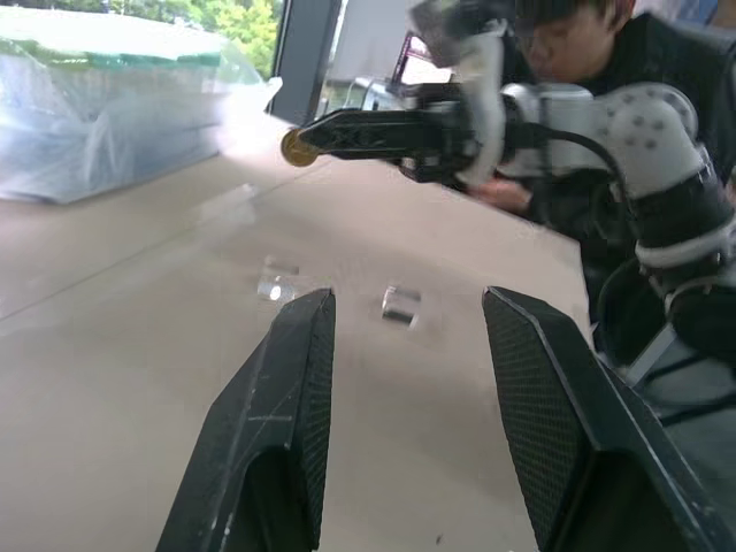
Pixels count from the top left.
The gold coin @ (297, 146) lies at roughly 26 cm from the camera.
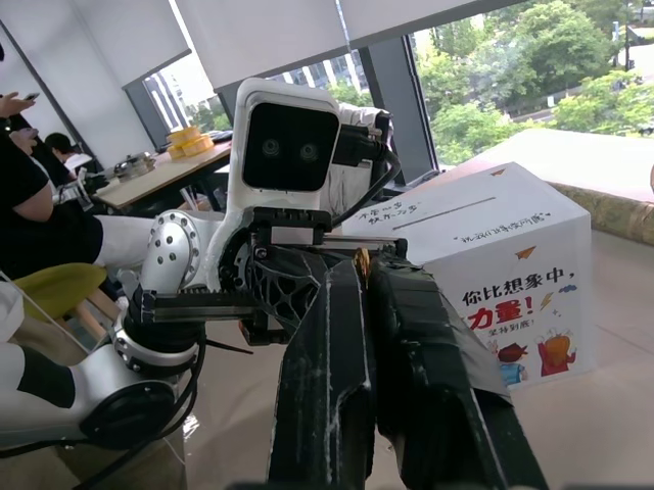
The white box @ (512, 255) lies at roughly 29 cm from the camera.
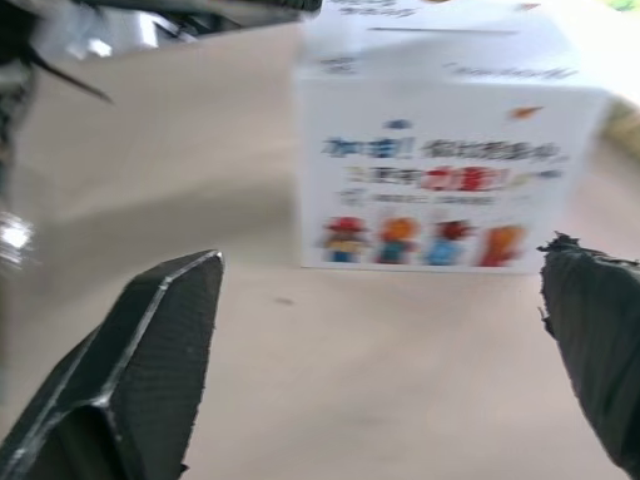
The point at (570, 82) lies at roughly 26 cm from the camera.
